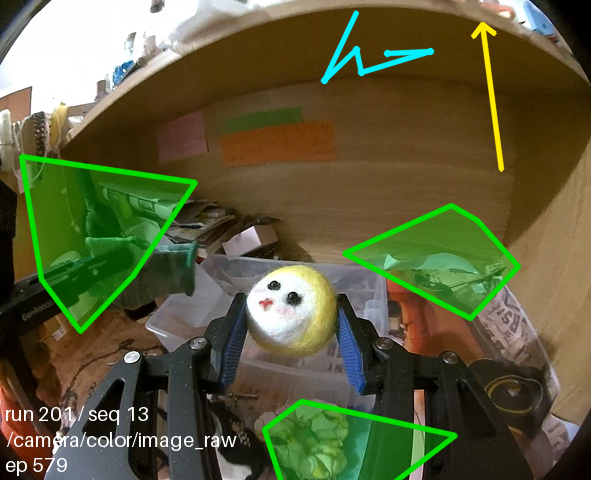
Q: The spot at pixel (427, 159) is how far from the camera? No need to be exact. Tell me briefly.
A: 28 cm from the camera.
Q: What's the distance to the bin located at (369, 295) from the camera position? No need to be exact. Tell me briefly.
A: Estimated at 30 cm.
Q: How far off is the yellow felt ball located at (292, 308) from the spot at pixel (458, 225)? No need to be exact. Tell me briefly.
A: Close to 35 cm.
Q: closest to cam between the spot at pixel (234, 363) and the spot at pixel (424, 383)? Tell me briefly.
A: It looks like the spot at pixel (424, 383) is nearer.
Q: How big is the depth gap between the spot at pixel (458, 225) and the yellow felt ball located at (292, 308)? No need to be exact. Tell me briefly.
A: By about 20 cm.
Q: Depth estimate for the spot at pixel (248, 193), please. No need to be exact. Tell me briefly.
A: Looks like 41 cm.
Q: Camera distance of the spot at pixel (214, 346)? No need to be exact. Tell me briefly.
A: Close to 8 cm.
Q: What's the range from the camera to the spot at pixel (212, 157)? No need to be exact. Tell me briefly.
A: 39 cm.
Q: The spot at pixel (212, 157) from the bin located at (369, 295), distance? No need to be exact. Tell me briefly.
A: I get 36 cm.
